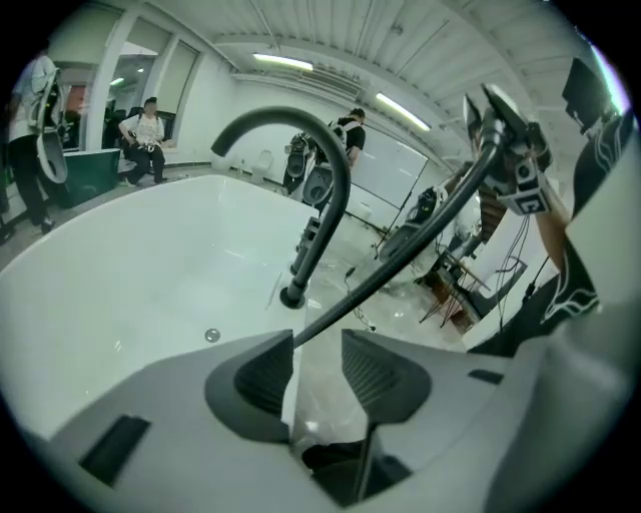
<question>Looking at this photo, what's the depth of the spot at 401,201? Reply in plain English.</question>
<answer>It's about 1.94 m away.</answer>
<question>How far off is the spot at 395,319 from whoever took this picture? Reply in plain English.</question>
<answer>It's 1.26 m away.</answer>
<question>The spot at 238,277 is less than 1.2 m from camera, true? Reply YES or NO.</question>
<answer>YES</answer>
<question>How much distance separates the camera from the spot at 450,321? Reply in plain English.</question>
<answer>Maybe 1.60 m.</answer>
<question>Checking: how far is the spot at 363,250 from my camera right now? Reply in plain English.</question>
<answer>Close to 2.23 m.</answer>
